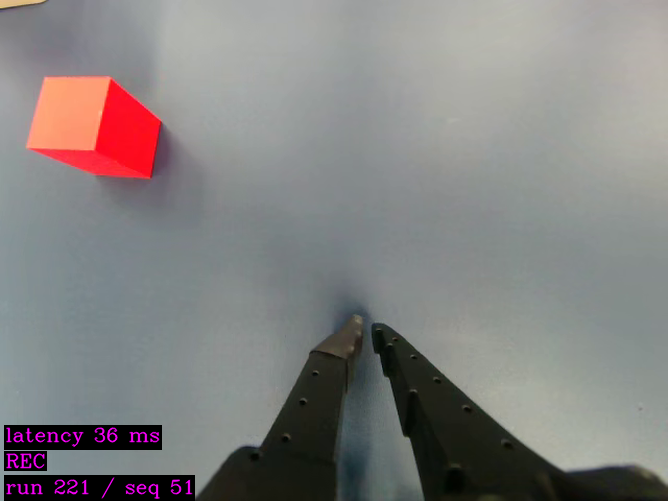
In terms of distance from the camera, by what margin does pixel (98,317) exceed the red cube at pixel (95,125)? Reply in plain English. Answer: Estimated 1.0 inches.
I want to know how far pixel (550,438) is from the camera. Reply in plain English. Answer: Roughly 5.4 inches.
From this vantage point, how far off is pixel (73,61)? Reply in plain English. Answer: Its depth is about 7.0 inches.
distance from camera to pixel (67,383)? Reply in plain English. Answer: Close to 5.9 inches.
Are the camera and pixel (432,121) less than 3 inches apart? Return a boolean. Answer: False
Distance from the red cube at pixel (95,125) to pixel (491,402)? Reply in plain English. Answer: I'd say 10.0 inches.
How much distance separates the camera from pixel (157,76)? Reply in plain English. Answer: Close to 6.8 inches.
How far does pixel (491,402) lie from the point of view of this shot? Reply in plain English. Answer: Roughly 5.6 inches.
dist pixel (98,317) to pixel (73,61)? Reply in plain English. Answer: Best guess: 7.2 inches.
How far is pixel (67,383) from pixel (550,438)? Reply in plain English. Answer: 10.9 inches
